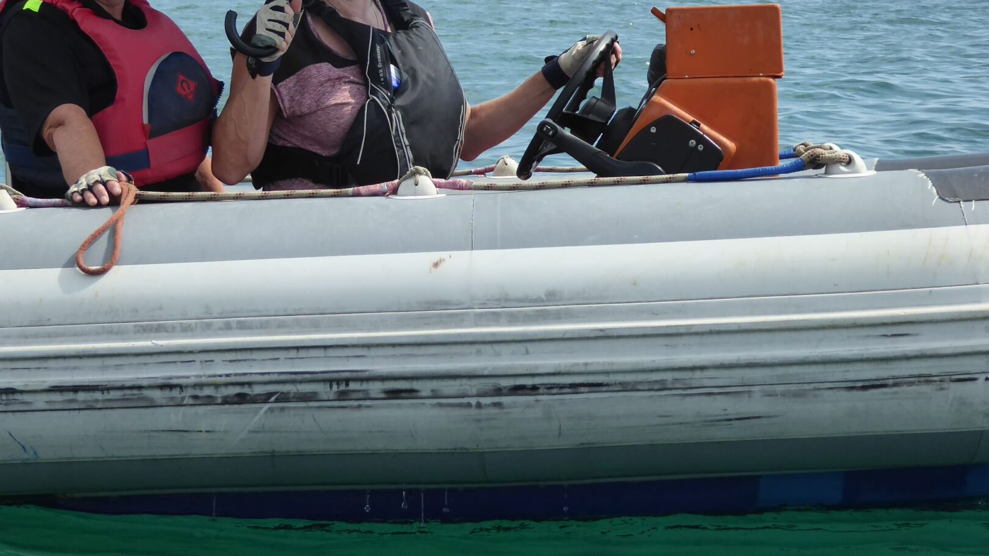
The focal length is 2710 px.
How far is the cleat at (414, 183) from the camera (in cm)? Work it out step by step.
Edges: (396, 190), (437, 190)
Real size ≈ 6.6 cm
Apparent size = 437 - 396 = 41 px
Depth = focal length × real size / apparent size = 2710 × 6.6 / 41 = 436.2 cm
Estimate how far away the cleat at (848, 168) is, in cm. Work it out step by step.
Edges: (824, 171), (873, 171)
Real size ≈ 7.9 cm
Apparent size = 873 - 824 = 49 px
Depth = focal length × real size / apparent size = 2710 × 7.9 / 49 = 436.9 cm
